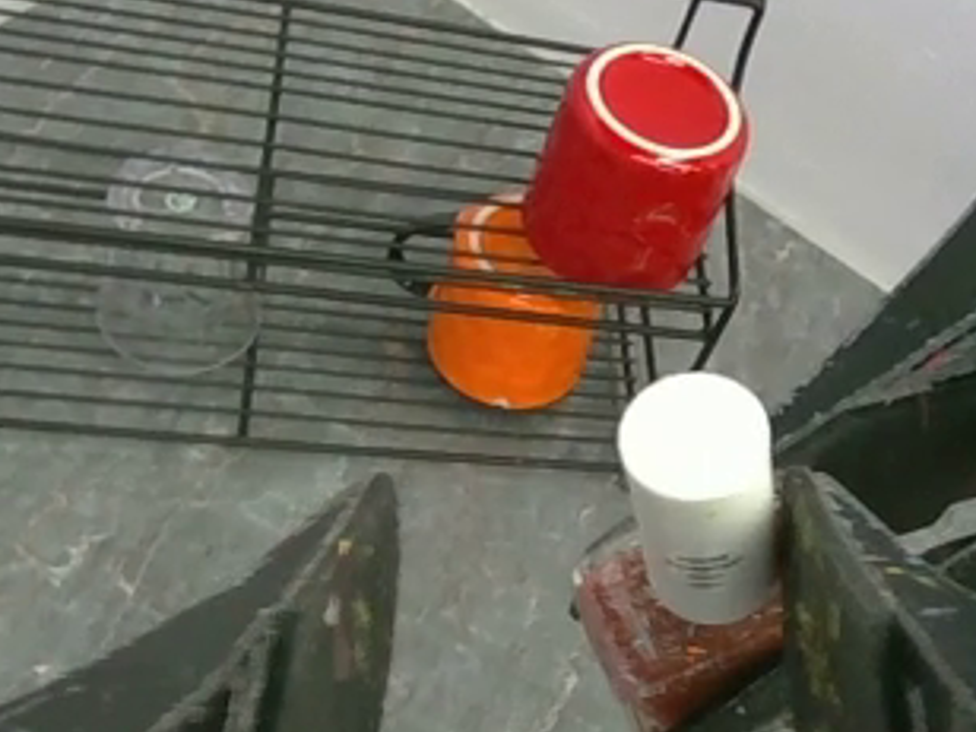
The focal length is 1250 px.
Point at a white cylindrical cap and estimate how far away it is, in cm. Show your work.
Location: (695, 426)
Opposite edges: (636, 504), (772, 492)
Size in pixels = sqrt((772 - 636)**2 + (504 - 492)**2) = 137 px
Physical size ~ 1.4 cm
Distance from the camera = focal length * physical size / size in pixels = 1250 * 1.4 / 137 = 12.8 cm
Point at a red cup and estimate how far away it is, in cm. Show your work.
Location: (644, 147)
Opposite edges: (594, 282), (681, 54)
Size in pixels = sqrt((681 - 594)**2 + (282 - 54)**2) = 244 px
Physical size ~ 11.0 cm
Distance from the camera = focal length * physical size / size in pixels = 1250 * 11.0 / 244 = 56.4 cm
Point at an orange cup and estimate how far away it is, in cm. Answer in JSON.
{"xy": [527, 359], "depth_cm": 65.2}
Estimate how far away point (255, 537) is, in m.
0.61
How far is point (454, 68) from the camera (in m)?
0.85
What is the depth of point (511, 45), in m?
0.88
